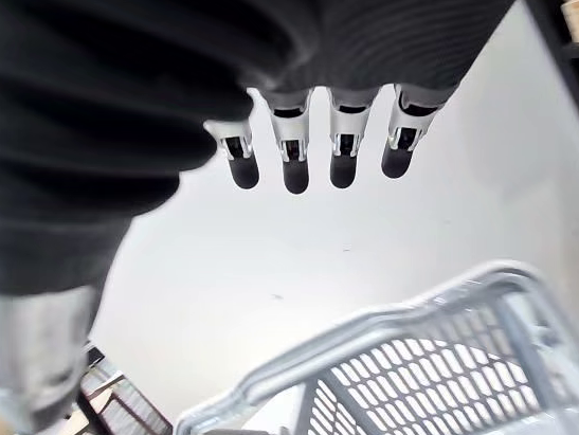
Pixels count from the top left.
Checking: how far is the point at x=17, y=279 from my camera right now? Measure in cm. 6.5 centimeters
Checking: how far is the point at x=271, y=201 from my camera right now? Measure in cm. 65.7 centimeters
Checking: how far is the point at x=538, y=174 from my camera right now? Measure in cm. 58.9 centimeters
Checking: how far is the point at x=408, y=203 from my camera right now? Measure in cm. 62.9 centimeters
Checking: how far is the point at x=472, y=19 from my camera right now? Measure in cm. 6.5 centimeters
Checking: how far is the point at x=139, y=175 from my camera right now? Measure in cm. 6.4 centimeters
